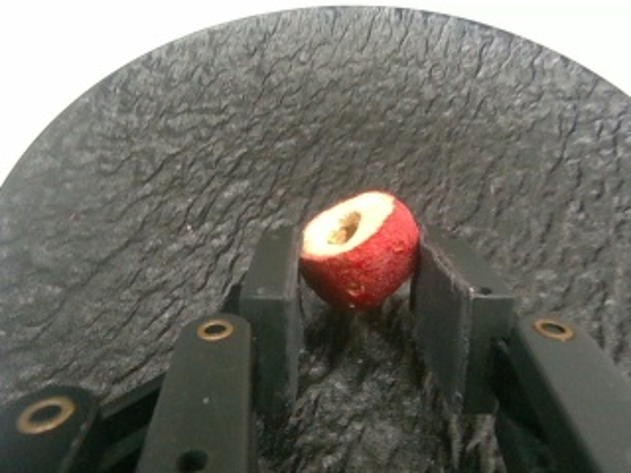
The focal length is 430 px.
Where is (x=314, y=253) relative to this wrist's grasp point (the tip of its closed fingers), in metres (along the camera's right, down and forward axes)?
(-0.010, -0.003, -0.026)

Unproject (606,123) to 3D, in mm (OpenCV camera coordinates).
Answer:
(97, -38, 141)

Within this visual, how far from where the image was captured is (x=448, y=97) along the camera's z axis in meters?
0.162

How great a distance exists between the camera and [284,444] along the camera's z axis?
93 mm

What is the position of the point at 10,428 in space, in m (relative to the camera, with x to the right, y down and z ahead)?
(-0.036, 0.023, 0.050)

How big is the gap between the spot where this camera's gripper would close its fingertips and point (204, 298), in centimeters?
4.3

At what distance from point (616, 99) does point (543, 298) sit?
0.273 feet

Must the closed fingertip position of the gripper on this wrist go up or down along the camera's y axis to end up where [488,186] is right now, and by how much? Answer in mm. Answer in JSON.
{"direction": "up", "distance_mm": 23}

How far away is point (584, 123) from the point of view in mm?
145

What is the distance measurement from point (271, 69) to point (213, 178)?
0.058 metres

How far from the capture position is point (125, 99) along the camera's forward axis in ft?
0.523

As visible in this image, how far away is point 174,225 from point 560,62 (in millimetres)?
151

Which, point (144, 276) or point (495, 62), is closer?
point (144, 276)

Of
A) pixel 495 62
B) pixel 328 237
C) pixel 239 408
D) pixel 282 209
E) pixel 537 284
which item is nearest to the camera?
pixel 239 408

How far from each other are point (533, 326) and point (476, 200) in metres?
0.077

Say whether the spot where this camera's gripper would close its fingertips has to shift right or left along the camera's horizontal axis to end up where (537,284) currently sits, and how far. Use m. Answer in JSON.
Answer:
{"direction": "right", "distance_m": 0.050}

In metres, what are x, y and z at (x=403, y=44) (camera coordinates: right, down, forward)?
(0.036, -0.079, 0.176)

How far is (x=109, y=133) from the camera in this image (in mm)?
151

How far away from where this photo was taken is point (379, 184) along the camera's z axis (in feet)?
0.469

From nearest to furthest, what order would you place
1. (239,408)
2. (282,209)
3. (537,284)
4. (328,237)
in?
(239,408), (328,237), (537,284), (282,209)

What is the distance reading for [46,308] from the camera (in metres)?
0.111

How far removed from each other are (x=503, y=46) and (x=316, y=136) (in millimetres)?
84

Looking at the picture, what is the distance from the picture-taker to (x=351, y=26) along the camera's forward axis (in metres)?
0.182

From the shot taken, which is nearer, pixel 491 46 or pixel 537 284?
pixel 537 284

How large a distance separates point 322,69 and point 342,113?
0.082 feet

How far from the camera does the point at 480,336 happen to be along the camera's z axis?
68 mm
